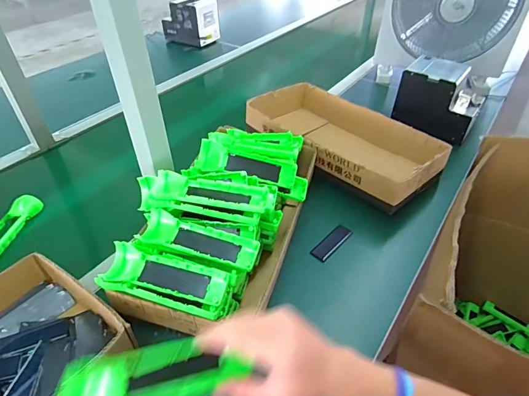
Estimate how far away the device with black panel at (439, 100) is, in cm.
88.8
